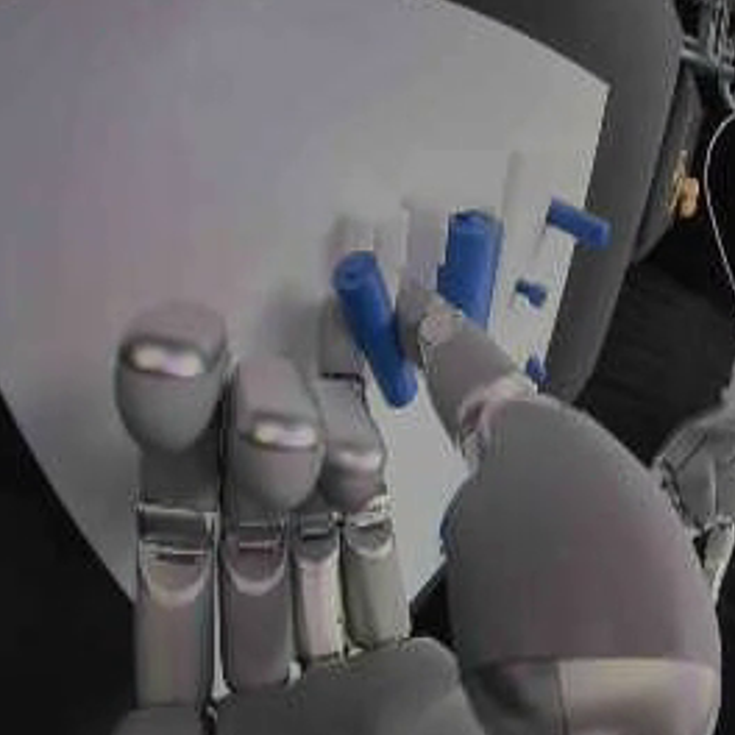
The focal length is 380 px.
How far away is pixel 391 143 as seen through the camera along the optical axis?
0.449 ft

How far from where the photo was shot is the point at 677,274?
2319mm

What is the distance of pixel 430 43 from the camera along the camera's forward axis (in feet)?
0.423

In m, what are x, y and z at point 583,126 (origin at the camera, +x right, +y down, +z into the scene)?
(0.162, -0.156, 0.244)

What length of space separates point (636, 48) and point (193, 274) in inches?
17.08

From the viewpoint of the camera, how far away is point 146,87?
3.08 inches

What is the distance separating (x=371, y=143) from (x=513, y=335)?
19.0 cm

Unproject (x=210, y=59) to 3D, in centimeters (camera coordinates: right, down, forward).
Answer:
(-4.3, -6.7, 8.6)

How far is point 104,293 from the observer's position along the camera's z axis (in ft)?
0.295

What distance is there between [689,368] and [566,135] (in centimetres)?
223.1

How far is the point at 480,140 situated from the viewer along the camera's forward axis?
0.169 m

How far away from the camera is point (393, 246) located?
15.7 centimetres

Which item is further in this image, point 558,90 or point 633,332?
point 633,332

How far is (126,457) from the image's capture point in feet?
0.358

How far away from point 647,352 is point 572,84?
2.048 meters

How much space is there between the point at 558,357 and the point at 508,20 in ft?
1.200

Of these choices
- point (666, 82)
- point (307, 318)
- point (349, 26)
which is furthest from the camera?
point (666, 82)

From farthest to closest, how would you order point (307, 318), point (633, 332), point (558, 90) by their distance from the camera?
point (633, 332) > point (558, 90) > point (307, 318)

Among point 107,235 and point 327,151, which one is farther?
point 327,151

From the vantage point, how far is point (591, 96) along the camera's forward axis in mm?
238

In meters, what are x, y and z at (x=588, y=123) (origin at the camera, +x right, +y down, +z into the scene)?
(0.172, -0.163, 0.250)

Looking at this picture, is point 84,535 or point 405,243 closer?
point 84,535

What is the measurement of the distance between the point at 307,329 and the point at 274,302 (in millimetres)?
18
